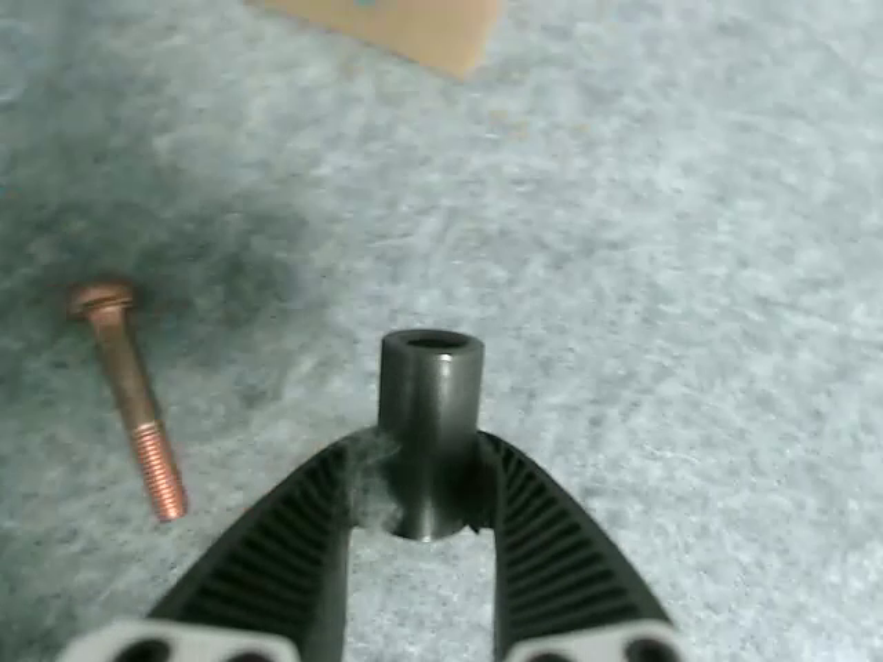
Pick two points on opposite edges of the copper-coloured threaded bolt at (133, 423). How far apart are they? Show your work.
Real span: about 7.3 cm
Endpoints: (96, 282), (159, 517)
Span in pixels = sqrt((159 - 96)^2 + (517 - 282)^2) = 243 px
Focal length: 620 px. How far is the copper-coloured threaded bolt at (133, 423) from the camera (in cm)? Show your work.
Depth = focal length * real span / span in pixels = 620 * 7.3 / 243 = 18.6 cm
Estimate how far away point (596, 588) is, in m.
0.086
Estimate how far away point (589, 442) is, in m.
0.215
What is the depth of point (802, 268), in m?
0.239
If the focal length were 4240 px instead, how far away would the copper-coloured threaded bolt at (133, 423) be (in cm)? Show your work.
Depth = focal length * real span / span in pixels = 4240 * 7.3 / 243 = 127.4 cm
